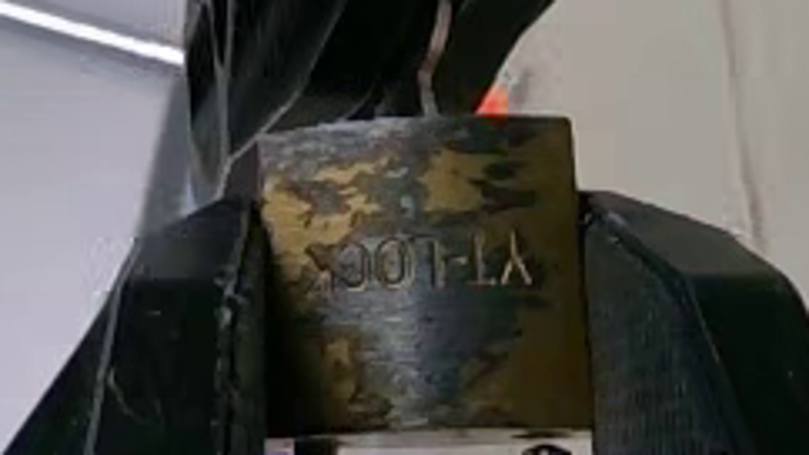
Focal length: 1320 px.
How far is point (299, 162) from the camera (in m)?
0.099
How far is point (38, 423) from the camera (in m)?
0.071
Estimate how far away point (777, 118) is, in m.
0.303
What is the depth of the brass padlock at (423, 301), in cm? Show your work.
Physical size ≈ 2.3 cm
Edges: (415, 117), (430, 428)
Apparent size = √((430 − 415)² + (428 − 117)²) = 311 px
Distance = focal length × physical size / apparent size = 1320 × 2.3 / 311 = 9.8 cm
